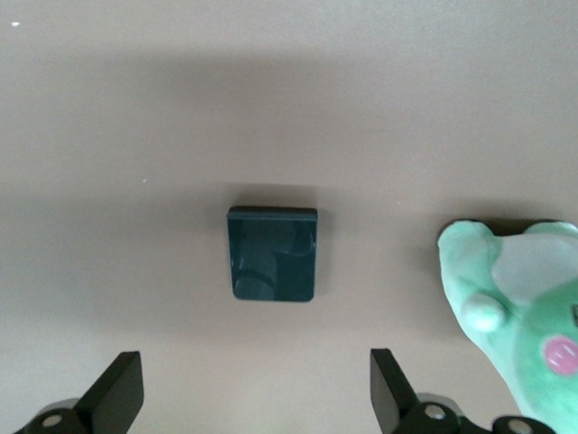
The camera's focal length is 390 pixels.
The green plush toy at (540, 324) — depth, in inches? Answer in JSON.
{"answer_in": 7.5}
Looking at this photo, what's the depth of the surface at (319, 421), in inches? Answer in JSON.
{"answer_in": 16.4}
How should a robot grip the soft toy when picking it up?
Gently, without squeezing hard
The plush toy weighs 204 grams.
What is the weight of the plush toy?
The plush toy weighs 204 grams.
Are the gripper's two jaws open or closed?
Open
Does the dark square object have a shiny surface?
Yes, it does
